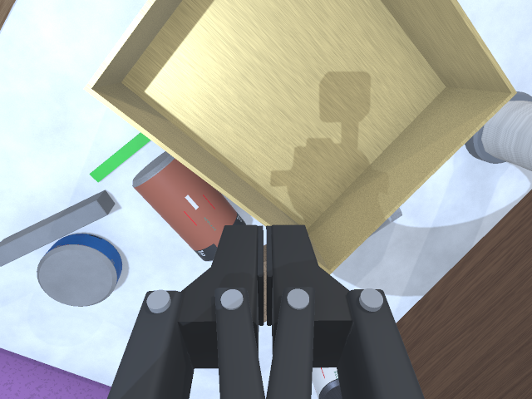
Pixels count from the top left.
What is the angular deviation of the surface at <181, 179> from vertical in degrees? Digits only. 57
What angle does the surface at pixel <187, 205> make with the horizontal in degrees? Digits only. 9
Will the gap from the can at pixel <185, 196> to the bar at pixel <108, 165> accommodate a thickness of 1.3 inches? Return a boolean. False
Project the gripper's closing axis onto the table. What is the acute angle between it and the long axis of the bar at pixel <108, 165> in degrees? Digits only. 36
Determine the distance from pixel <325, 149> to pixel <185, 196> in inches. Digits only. 7.0
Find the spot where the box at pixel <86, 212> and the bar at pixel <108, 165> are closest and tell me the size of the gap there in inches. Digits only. 0.4
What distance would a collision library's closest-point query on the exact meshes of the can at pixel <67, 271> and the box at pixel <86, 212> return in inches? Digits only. 0.3
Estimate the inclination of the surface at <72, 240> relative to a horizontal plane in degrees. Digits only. 90
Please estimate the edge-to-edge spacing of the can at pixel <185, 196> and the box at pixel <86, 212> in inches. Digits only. 1.7
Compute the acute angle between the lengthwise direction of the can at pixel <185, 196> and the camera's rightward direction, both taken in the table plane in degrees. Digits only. 56
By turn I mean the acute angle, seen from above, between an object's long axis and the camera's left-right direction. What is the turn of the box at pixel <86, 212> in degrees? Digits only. 24
